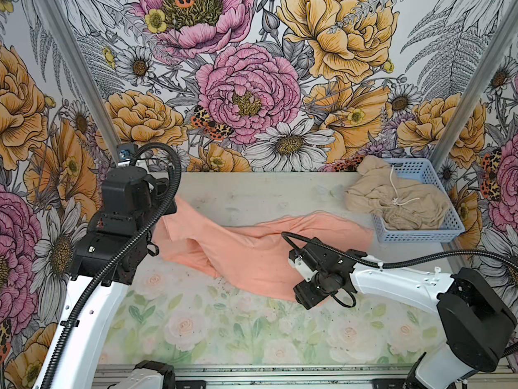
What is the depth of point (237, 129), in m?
1.118
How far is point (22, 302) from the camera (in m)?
0.725
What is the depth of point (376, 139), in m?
1.161
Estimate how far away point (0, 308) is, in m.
0.668
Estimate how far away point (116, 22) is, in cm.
85.1
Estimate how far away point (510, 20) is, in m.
0.823
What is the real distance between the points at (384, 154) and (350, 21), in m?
0.520
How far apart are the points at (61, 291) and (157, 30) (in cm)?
76.2
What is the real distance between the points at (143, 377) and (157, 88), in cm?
80.9
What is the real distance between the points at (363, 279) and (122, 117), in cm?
93.7
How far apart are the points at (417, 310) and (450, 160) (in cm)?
58.3
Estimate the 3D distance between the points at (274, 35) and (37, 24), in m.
0.597
